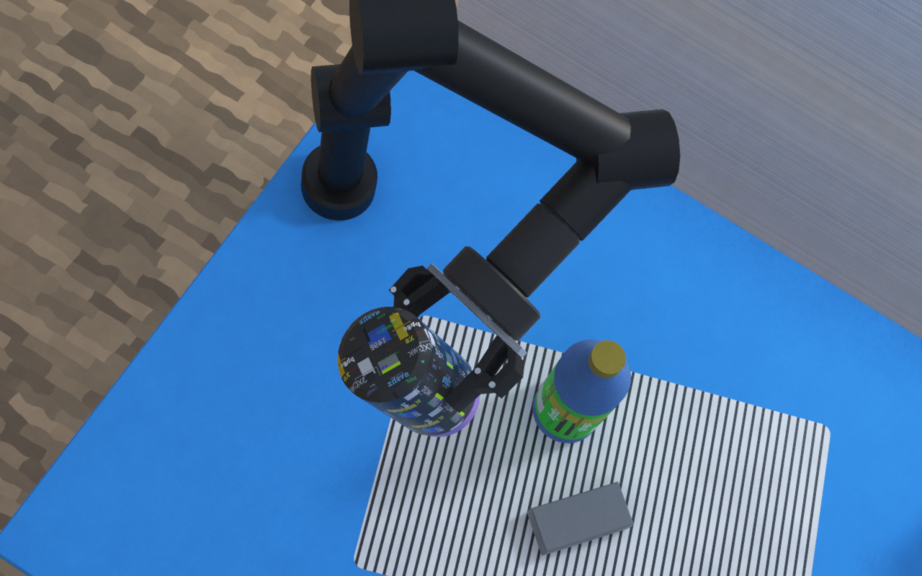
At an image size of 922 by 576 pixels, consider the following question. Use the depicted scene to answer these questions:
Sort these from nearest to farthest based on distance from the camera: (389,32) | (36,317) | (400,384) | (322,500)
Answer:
(389,32) < (400,384) < (322,500) < (36,317)

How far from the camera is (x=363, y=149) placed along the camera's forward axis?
123.7 cm

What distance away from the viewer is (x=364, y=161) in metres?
1.28

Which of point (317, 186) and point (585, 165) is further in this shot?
point (317, 186)

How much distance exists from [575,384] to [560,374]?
0.065 feet

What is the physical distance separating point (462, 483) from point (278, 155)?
123.5 cm

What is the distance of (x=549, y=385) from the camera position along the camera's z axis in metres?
1.22

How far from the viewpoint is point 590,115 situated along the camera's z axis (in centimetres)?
93.6

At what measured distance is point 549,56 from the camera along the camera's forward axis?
1.73 m

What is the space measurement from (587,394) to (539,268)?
233 millimetres

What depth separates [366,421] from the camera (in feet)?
4.16

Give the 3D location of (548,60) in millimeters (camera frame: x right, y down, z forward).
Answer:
(113, -293, 1736)

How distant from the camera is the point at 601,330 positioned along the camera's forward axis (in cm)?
133.3

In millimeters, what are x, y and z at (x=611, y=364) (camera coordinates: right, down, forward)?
(127, 65, 1139)

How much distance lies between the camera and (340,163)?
1.25m

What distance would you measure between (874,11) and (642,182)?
510mm

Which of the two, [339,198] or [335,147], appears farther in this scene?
[339,198]
